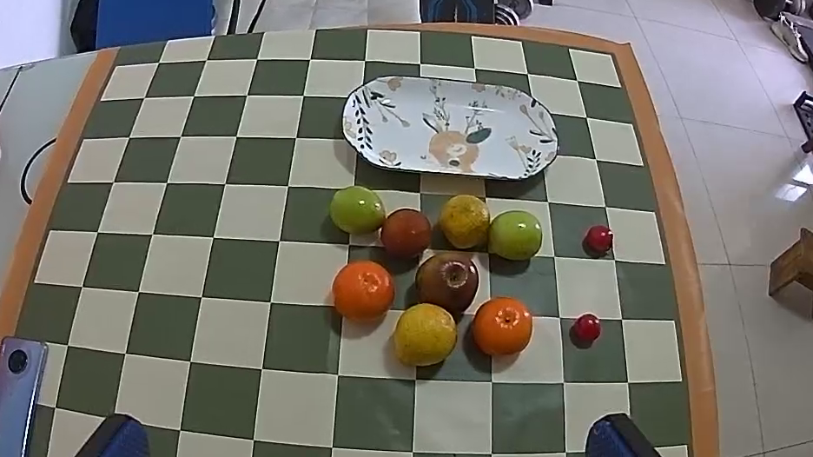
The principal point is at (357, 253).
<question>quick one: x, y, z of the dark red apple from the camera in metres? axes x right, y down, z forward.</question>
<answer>[0.082, 0.022, 0.524]</answer>
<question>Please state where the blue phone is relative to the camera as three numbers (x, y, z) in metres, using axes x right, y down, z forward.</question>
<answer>[-0.407, 0.167, 0.504]</answer>
